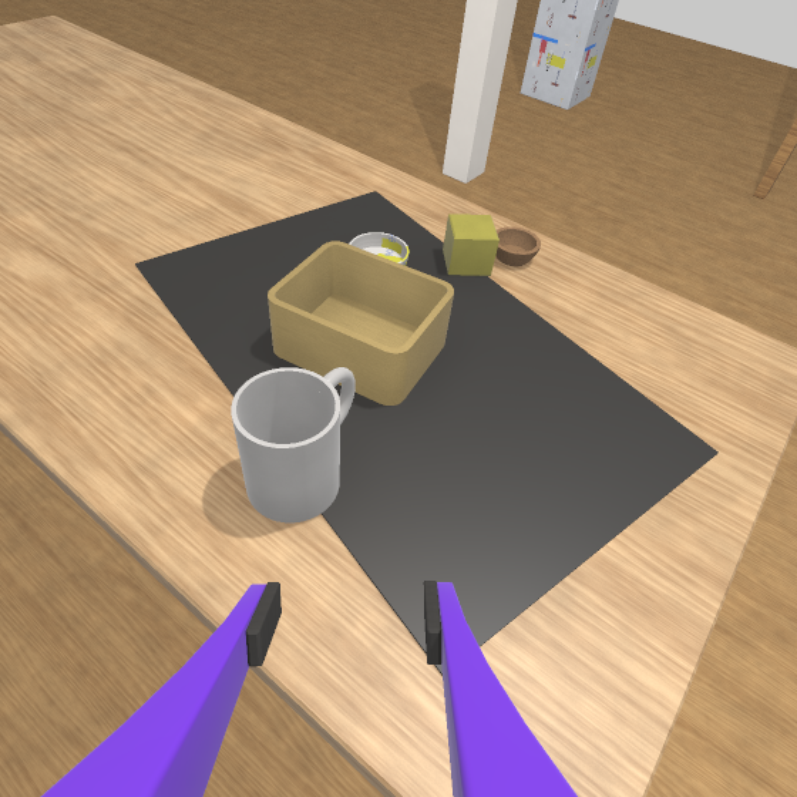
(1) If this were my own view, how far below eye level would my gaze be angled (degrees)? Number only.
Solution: 47
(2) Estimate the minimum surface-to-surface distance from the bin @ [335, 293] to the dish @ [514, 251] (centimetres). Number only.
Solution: 13.5
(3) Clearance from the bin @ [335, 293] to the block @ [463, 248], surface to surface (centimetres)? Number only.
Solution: 8.6
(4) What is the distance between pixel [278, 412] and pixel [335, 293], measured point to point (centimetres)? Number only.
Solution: 19.1
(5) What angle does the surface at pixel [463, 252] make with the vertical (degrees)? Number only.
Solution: 0
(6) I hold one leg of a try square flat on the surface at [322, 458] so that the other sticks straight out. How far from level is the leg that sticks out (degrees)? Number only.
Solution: 0
